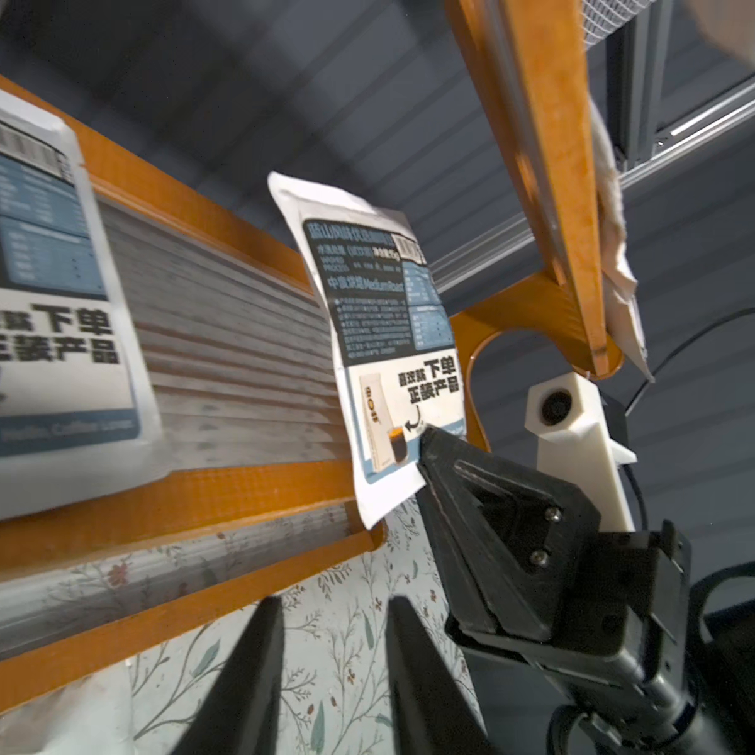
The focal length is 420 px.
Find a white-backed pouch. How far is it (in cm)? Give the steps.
Location: (397, 375)
Edge pixels: (341, 190), (423, 485)
Size in pixels = √((423 - 341)² + (485 - 190)²) = 306 px
Actual size ≈ 11.7 cm
Depth = focal length · actual size / size in pixels = 420 · 11.7 / 306 = 16.1 cm
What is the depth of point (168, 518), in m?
0.128
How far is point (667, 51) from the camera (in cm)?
46.3
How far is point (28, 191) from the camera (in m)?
0.120
